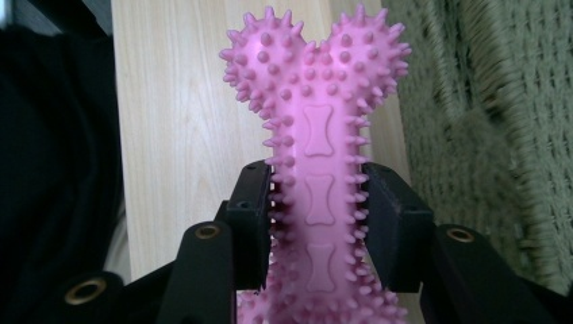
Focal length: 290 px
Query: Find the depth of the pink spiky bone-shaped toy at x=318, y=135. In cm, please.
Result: Around 7.7 centimetres.
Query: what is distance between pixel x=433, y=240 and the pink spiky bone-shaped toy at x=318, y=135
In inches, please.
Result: Around 1.4 inches.
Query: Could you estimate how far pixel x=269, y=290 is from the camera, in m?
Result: Around 0.080 metres.
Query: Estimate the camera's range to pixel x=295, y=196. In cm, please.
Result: Around 7.7 centimetres.
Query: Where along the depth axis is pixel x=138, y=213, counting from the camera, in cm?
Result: Around 24.6 centimetres.
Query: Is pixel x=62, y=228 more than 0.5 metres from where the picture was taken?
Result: No.
